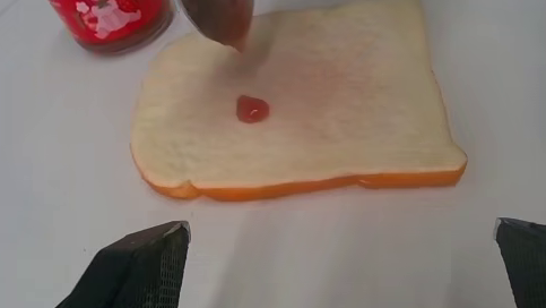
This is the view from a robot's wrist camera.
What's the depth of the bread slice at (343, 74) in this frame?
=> Around 19.2cm.
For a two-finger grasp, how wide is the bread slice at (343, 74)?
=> Around 13.2cm.
